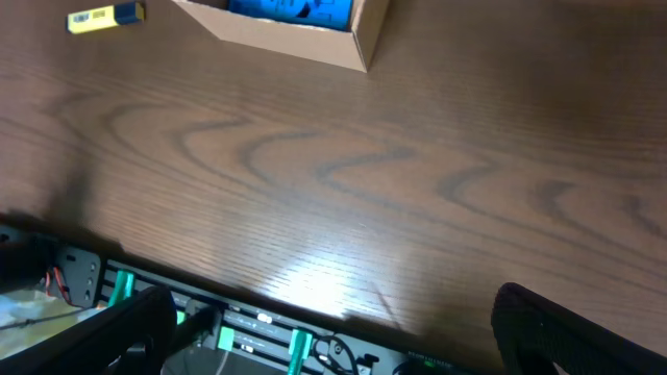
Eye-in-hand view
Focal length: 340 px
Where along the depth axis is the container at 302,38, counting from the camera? approximately 33.4 cm
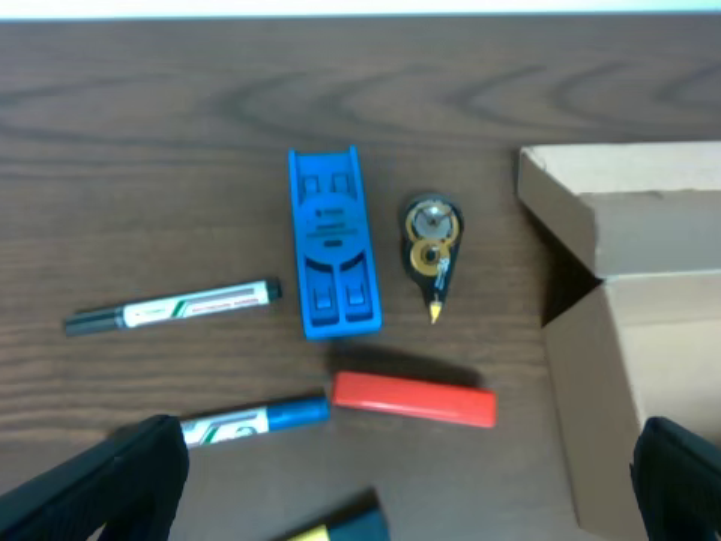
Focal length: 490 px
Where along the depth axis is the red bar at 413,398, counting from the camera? approximately 29.3 cm
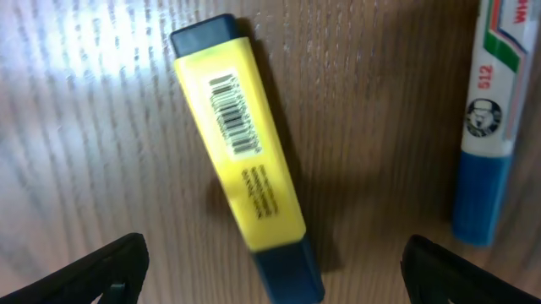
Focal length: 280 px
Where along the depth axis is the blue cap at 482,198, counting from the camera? approximately 10.1 cm
